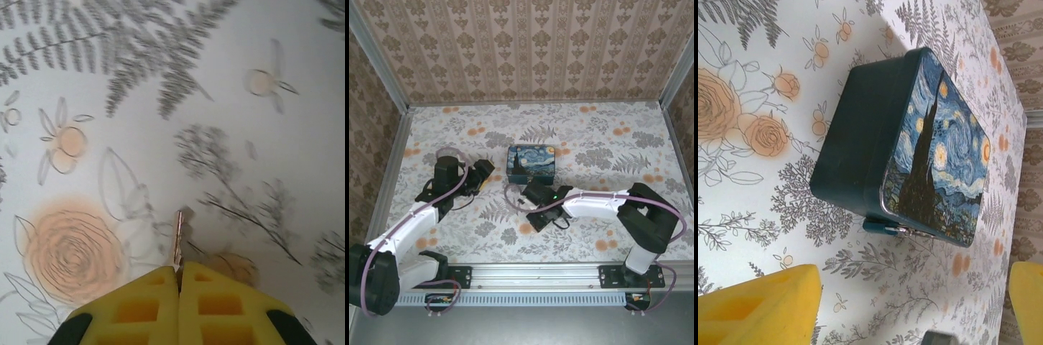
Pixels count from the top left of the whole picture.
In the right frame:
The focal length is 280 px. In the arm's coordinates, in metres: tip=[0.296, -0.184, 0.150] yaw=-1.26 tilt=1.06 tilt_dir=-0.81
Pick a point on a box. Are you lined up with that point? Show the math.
Box: pixel (894, 143)
Where the gripper would land if lowered straight down: (724, 225)
Error right in the image ~ 0.071 m
Error up in the image ~ 0.049 m
Image right, in the arm's axes = (cos(yaw), sin(yaw)) = (cos(-1.26), sin(-1.26)) = (0.306, -0.952)
Image up, in the arm's axes = (-sin(yaw), cos(yaw)) = (0.952, 0.306)
Move = error right * image right + error up * image up = 0.071 * (0.306, -0.952) + 0.049 * (0.952, 0.306) = (0.068, -0.053) m
Goal = tip + move = (0.296, -0.184) + (0.068, -0.053) = (0.364, -0.237) m
Length of the move = sqrt(0.068**2 + (-0.053)**2) = 0.086 m
Lined up (within 0.02 m)? 0.086 >= 0.02, so no
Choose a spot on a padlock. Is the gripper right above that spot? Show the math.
Padlock: pixel (885, 226)
Where the gripper would land if lowered straight down: (724, 225)
Error right in the image ~ 0.120 m
Error up in the image ~ -0.024 m
Image right, in the arm's axes = (cos(yaw), sin(yaw)) = (cos(-1.26), sin(-1.26)) = (0.306, -0.952)
Image up, in the arm's axes = (-sin(yaw), cos(yaw)) = (0.952, 0.306)
Move = error right * image right + error up * image up = 0.120 * (0.306, -0.952) + (-0.024) * (0.952, 0.306) = (0.014, -0.122) m
Goal = tip + move = (0.296, -0.184) + (0.014, -0.122) = (0.310, -0.306) m
Length of the move = sqrt(0.014**2 + (-0.122)**2) = 0.123 m
Lined up (within 0.02 m)? 0.123 >= 0.02, so no
